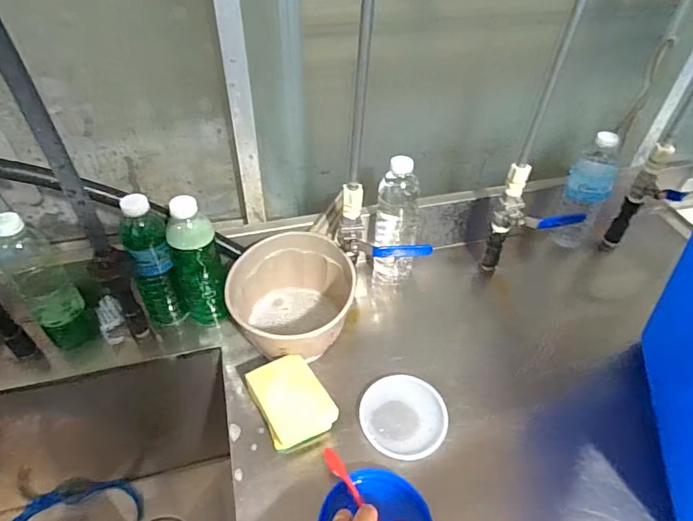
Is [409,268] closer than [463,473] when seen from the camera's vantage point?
No

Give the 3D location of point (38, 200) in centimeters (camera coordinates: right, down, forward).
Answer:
(-47.0, -9.2, 70.2)

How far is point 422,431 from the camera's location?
22.53 inches

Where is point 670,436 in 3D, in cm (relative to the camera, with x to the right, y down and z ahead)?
(39.0, 21.2, 55.5)

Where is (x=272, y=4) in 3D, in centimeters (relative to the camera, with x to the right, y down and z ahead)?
(-9.6, -33.0, 59.4)

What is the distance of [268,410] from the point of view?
0.556m

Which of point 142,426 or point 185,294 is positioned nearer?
point 185,294

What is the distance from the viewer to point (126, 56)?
61.4 centimetres

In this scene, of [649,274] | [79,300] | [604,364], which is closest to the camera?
[79,300]

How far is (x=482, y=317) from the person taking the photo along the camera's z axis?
78.8 cm

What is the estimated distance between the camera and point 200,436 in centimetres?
88.9

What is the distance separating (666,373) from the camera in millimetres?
576

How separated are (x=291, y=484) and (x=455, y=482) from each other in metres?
0.197

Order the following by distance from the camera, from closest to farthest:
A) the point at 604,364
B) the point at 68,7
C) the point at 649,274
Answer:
the point at 68,7, the point at 604,364, the point at 649,274

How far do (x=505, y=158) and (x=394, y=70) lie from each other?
0.252m

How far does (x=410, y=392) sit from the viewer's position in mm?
606

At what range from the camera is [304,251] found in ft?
2.247

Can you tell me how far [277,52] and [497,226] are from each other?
41.4 cm

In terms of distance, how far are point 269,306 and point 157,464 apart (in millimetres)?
438

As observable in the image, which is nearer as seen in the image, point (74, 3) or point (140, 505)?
point (74, 3)

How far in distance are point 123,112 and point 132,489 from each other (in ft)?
2.188

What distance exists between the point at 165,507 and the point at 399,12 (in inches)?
37.97

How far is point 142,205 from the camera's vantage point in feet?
1.886
